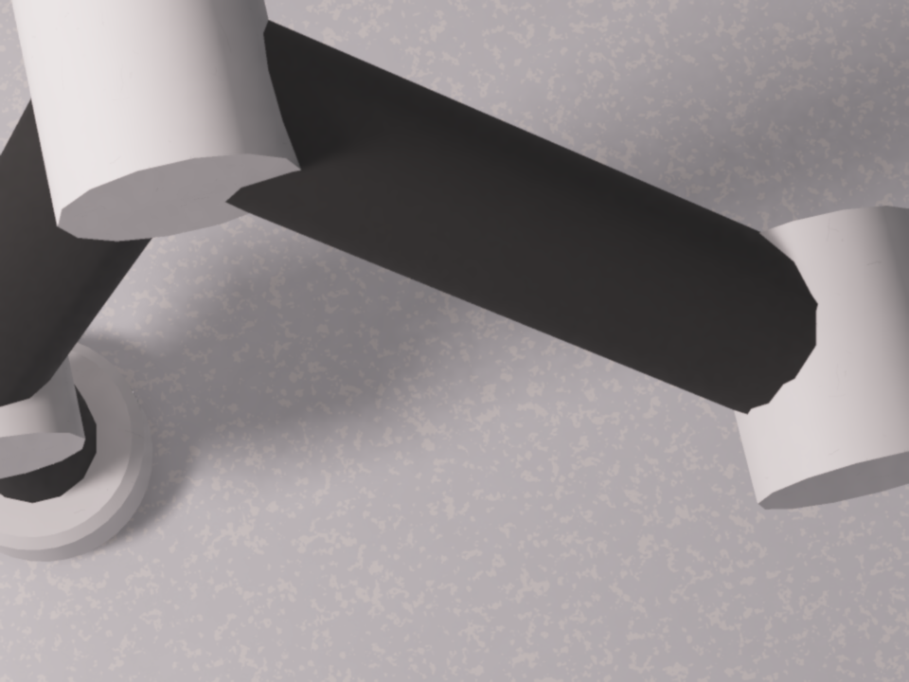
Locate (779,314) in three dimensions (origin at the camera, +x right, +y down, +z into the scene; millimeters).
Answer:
(82, -7, 758)

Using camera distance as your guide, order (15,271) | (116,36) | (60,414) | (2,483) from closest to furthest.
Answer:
(116,36), (15,271), (60,414), (2,483)

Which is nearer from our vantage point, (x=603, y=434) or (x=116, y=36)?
(x=116, y=36)

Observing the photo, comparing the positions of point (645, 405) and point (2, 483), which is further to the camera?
point (645, 405)

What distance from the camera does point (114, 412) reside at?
1.074 metres

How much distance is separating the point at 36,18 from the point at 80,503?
38.3cm

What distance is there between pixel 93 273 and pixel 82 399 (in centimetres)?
26.7

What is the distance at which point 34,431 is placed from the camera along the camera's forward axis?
919 mm

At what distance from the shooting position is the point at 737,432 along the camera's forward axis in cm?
110.4

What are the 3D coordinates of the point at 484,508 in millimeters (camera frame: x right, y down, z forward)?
(11, 61, 1100)

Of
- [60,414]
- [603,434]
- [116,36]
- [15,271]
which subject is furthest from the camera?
[603,434]

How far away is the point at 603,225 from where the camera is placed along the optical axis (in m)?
0.742

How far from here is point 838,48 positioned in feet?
3.731

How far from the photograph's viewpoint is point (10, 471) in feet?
3.160

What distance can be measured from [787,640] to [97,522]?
0.829ft

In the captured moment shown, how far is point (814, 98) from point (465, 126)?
0.423m

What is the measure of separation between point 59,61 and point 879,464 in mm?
232

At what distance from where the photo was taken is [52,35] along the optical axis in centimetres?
70.4

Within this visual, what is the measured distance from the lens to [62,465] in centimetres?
103.4

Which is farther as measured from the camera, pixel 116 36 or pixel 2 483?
pixel 2 483

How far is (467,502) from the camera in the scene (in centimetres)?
110.0

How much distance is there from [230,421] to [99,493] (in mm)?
65

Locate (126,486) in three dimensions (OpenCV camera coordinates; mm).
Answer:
(-117, 52, 1070)
